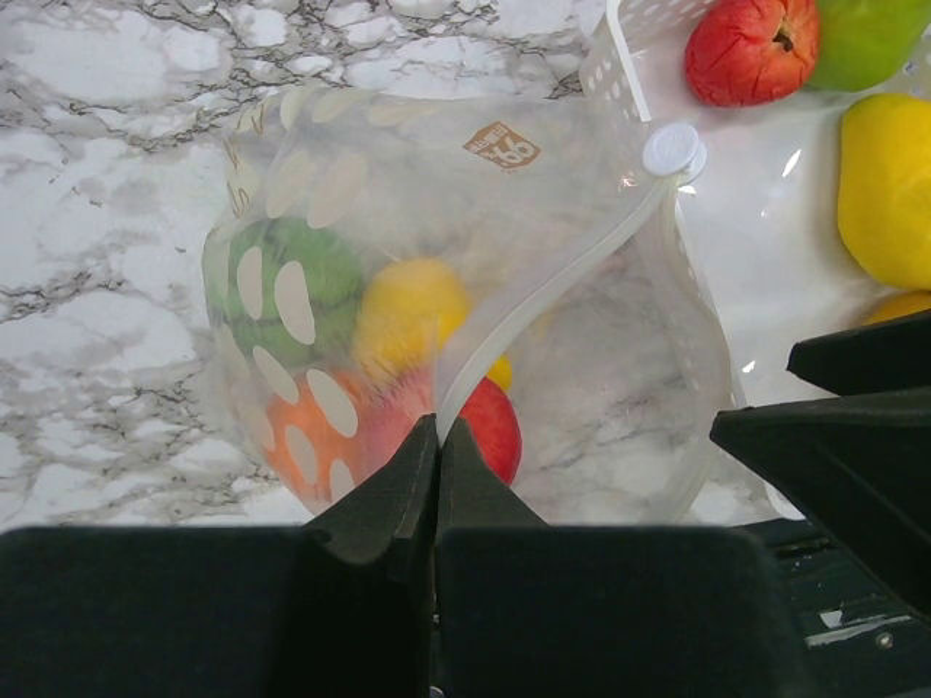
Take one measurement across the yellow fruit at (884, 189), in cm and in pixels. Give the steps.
True span ~ 11.3 cm
Edges: (884, 95), (884, 282)
Span in pixels = 282 - 95 = 187 px
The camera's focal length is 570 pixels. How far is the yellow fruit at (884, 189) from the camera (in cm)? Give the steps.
Distance = focal length * true span / span in pixels = 570 * 11.3 / 187 = 34.4 cm
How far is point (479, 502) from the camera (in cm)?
8.8
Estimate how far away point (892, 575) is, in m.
0.160
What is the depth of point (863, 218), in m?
0.351
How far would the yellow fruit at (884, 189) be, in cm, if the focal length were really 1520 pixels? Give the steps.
Distance = focal length * true span / span in pixels = 1520 * 11.3 / 187 = 91.9 cm
